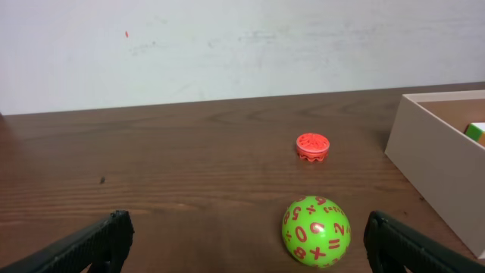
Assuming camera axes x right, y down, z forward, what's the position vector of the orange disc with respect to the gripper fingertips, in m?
(0.108, -0.024, 0.296)

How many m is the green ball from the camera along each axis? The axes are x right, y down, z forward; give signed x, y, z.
(0.061, 0.081, 0.213)

